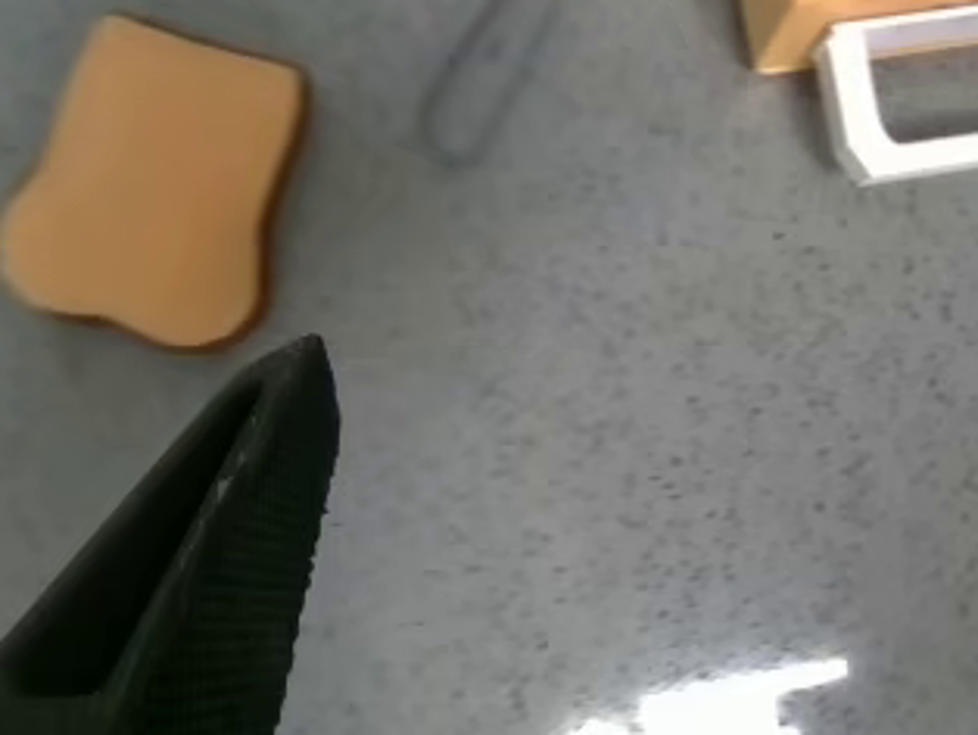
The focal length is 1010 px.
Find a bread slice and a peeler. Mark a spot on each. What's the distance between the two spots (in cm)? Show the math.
Bread slice: pixel (132, 232), depth ≈ 36.9 cm
Peeler: pixel (493, 63), depth ≈ 38.7 cm
Gap across the image ≈ 14.7 cm
Depth gap = 38.7 - 36.9 = 1.8 cm
Distance = sqrt(gap across the image^2 + depth gap^2) = sqrt(14.7^2 + 1.8^2) = 14.8 cm
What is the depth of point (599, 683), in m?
0.401
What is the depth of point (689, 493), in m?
0.408
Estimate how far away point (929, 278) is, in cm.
42.3
